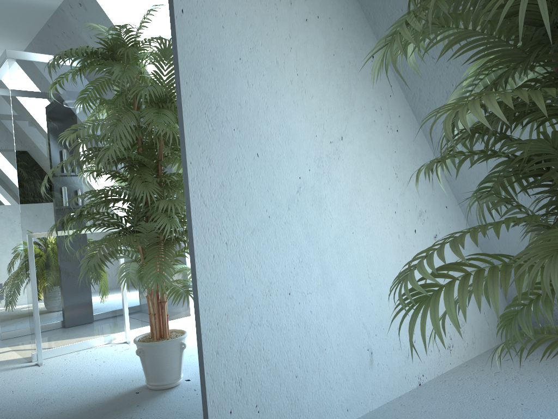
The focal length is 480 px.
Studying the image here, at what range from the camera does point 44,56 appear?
129cm

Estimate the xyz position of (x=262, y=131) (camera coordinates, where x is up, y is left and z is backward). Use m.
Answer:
(0.28, 0.06, -1.75)

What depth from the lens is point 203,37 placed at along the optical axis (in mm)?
1604

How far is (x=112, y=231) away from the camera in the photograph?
1.39m

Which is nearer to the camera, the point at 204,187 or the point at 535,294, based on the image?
the point at 535,294

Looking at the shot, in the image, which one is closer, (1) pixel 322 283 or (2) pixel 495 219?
(1) pixel 322 283

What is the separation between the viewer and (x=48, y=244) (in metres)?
1.27

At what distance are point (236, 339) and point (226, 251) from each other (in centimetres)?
30

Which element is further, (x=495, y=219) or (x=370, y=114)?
(x=495, y=219)

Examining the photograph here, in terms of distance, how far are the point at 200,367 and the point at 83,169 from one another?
71 centimetres

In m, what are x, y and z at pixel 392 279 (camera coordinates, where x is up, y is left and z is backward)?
(-0.31, -0.51, -2.18)

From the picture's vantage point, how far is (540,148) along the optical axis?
3.05 feet

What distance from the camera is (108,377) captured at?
4.44ft

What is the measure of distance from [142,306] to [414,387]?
142cm

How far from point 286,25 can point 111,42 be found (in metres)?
0.71

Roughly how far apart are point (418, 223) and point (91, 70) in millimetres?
1614

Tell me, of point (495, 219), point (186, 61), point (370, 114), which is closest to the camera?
point (186, 61)

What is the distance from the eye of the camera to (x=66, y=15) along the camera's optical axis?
1.34 m

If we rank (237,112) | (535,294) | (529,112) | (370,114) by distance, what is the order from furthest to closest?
(370,114) > (237,112) > (529,112) > (535,294)

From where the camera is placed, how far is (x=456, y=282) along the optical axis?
2534mm

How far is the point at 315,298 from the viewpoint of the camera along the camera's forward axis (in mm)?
1866

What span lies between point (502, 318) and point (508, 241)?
170 cm

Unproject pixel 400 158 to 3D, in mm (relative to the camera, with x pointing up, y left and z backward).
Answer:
(240, -574, -2276)
